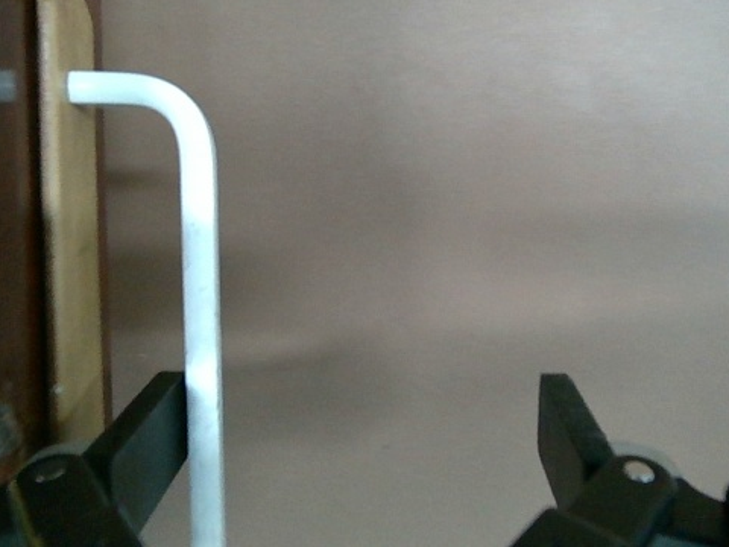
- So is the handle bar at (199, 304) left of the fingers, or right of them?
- I'm going with left.
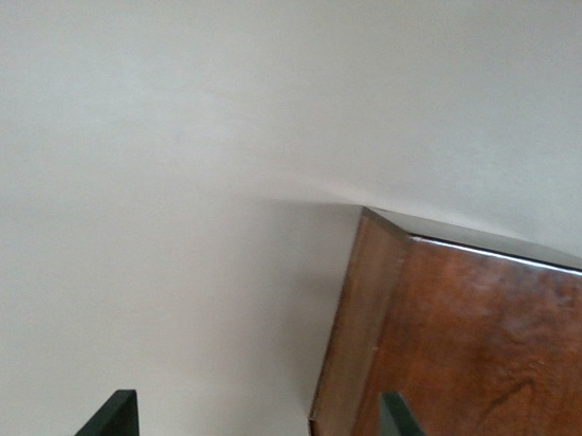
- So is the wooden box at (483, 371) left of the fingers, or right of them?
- I'm going with right.
